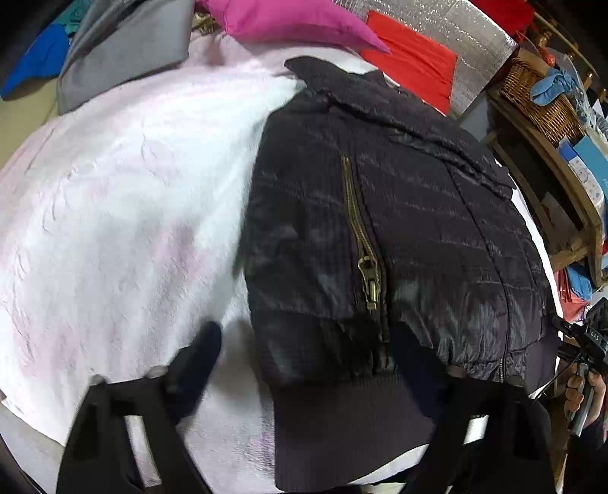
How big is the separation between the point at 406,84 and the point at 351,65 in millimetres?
330

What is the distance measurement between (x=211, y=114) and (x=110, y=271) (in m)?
0.177

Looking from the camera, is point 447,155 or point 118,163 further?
point 447,155

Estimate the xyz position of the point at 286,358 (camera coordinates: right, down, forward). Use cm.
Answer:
(-0.9, 4.8, 10.8)

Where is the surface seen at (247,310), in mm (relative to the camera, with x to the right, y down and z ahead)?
(-32, 28, 128)

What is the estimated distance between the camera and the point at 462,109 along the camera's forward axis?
2.473 ft

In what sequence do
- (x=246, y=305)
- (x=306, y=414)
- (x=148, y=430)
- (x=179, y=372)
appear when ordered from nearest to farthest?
(x=148, y=430) → (x=179, y=372) → (x=306, y=414) → (x=246, y=305)

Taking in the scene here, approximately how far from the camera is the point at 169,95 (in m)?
0.204

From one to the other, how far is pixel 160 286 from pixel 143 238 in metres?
0.037

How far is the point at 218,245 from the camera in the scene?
13.7 centimetres

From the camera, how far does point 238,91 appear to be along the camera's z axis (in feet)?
0.744

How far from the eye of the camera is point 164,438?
0.038m

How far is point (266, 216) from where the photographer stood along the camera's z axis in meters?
0.141

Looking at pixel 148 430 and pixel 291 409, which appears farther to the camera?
pixel 291 409

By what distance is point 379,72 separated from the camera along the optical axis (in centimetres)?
42.5

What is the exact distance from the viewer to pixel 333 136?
185 mm

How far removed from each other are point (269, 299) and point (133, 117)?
0.850ft

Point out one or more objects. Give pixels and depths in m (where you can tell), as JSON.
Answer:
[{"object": "wicker basket", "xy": [550, 118]}, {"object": "white blanket", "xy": [113, 212], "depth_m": 0.126}, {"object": "silver foil mat", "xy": [471, 34]}, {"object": "red cushion", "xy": [414, 64]}, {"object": "grey garment", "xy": [125, 49]}, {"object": "pink pillow", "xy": [288, 19]}]
